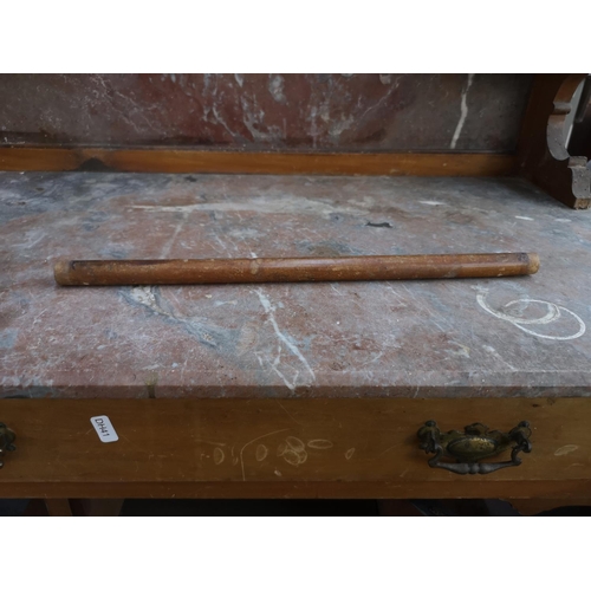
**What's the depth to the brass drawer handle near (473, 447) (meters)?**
It's 0.601 m away.

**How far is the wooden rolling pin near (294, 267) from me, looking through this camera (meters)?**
0.652 m from the camera.

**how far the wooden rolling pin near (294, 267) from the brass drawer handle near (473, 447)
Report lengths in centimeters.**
roughly 24.7 cm

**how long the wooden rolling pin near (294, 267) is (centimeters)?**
Around 50.0 cm, longest side.

